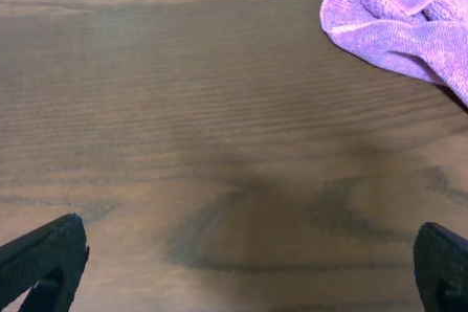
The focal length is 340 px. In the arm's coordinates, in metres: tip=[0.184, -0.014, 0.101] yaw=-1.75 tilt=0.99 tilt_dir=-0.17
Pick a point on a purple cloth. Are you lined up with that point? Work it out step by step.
Purple cloth: pixel (445, 29)
Going straight down, the gripper lands at: (250, 292)
Offset right in the picture ≈ 0.136 m
Offset up in the picture ≈ 0.161 m
Picture right, in the arm's axes = (cos(yaw), sin(yaw)) = (cos(-1.75), sin(-1.75)) = (-0.178, -0.984)
Picture up, in the arm's axes = (-sin(yaw), cos(yaw)) = (0.984, -0.178)
Move = offset right · picture right + offset up · picture up = 0.136 · (-0.178, -0.984) + 0.161 · (0.984, -0.178) = (0.134, -0.162) m
New position = tip + move = (0.184, -0.014) + (0.134, -0.162) = (0.318, -0.176) m
Length of the move = √(0.134² + (-0.162)²) = 0.210 m
Lined up (within 0.02 m)? 0.210 ≥ 0.02, so no
